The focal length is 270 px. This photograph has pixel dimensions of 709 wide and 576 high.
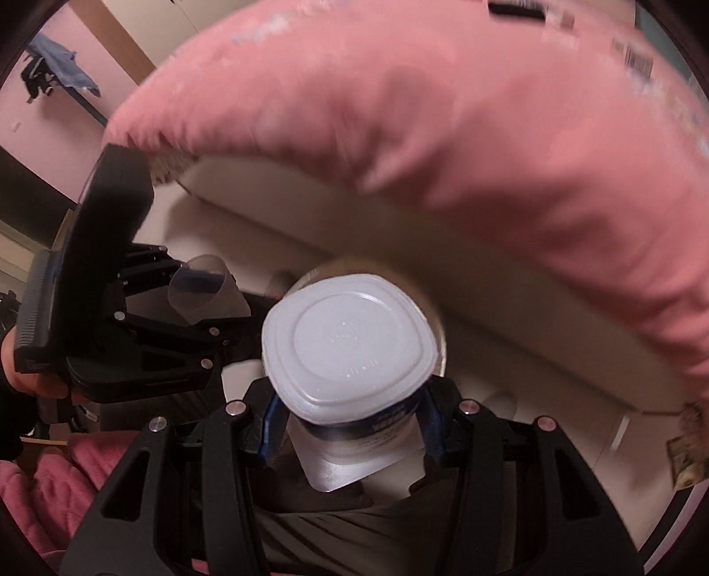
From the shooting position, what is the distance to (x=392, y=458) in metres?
0.109

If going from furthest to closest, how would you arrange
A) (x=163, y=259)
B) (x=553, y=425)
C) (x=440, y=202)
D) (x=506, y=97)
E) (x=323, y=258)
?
1. (x=323, y=258)
2. (x=163, y=259)
3. (x=440, y=202)
4. (x=506, y=97)
5. (x=553, y=425)

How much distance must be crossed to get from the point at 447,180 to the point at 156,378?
0.183 meters

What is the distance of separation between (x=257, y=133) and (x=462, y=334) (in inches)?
22.02

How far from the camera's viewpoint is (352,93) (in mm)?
130

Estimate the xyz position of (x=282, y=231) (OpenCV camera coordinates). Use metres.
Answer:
(-0.196, -0.166, 0.733)

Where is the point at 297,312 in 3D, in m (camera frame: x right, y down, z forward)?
(-0.019, 0.007, 0.092)

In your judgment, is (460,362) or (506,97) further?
(460,362)

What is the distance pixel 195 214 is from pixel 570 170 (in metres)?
1.136

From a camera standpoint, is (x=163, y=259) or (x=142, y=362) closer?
(x=142, y=362)

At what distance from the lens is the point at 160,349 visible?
115 mm

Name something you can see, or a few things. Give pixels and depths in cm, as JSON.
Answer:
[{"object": "white yogurt tub", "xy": [350, 350], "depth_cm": 8.3}]

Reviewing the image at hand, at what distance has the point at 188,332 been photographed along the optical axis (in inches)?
5.30

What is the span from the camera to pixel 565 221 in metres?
0.102

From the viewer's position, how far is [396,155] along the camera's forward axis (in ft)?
0.461

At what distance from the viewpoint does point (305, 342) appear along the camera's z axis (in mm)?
85

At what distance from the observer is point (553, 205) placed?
0.102 m

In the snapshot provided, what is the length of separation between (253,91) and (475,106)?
0.163 meters
